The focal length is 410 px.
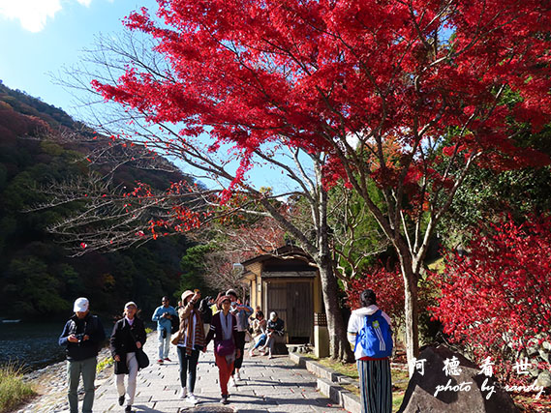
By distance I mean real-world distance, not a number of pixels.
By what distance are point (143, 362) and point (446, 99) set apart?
6.61 m

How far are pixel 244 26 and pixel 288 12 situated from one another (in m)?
0.77

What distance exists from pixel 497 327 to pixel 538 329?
1.75ft

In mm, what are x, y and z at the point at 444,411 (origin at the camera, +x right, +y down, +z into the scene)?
(1851, 2244, 4512)

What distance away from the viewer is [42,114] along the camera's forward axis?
56065 mm

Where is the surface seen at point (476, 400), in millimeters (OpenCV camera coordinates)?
(2122, 2052, 4355)

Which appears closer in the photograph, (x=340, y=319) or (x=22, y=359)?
(x=340, y=319)

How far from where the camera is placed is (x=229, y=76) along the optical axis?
738 cm

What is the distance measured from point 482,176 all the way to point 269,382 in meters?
7.01

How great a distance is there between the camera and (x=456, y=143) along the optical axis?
304 inches

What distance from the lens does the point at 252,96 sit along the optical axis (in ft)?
23.8

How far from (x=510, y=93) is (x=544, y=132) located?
141 centimetres

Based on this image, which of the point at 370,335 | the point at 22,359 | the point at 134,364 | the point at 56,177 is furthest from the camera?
the point at 56,177

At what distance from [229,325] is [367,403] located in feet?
10.1

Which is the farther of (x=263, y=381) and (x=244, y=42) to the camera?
(x=263, y=381)

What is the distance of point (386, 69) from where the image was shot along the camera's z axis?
6719mm

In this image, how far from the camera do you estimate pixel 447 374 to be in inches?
185

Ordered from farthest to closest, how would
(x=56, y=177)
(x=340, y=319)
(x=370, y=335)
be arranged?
(x=56, y=177) → (x=340, y=319) → (x=370, y=335)

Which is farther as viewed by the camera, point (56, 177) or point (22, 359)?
point (56, 177)

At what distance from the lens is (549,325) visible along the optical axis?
567 centimetres

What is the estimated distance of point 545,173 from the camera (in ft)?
29.3

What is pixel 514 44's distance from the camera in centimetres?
692

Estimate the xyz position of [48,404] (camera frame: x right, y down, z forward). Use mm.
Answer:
(-5144, 4506, 9273)
